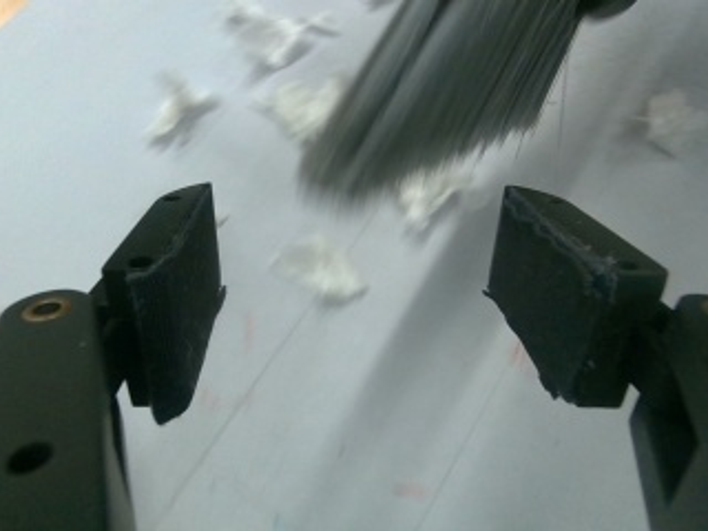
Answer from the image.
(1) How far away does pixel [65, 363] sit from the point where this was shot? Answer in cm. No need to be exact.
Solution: 6cm.
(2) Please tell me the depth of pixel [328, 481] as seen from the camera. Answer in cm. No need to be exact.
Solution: 21cm.
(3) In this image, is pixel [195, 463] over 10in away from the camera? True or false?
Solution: False.
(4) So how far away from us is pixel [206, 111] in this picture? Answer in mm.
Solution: 282mm.
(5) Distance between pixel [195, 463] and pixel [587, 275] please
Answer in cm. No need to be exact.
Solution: 19cm.
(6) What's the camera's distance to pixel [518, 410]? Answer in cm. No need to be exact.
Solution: 21cm.
